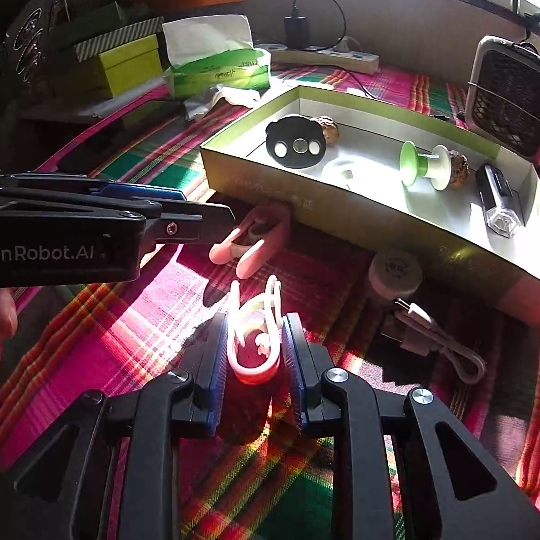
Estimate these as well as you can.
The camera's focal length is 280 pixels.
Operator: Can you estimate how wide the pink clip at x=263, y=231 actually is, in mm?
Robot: 24 millimeters
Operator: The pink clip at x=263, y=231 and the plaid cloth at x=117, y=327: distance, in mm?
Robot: 95 millimeters
